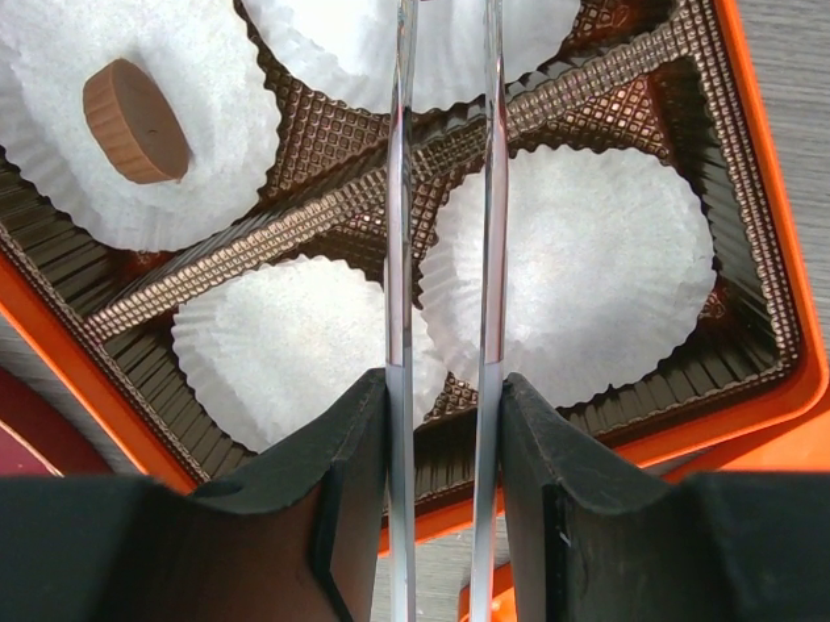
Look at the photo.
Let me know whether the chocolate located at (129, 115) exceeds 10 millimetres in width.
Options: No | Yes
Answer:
Yes
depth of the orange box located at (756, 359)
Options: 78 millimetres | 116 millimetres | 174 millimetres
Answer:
174 millimetres
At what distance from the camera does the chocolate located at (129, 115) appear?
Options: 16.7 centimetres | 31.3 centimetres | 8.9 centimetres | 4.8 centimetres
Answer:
16.7 centimetres
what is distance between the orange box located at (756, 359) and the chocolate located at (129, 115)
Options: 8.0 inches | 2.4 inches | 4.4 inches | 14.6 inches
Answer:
8.0 inches
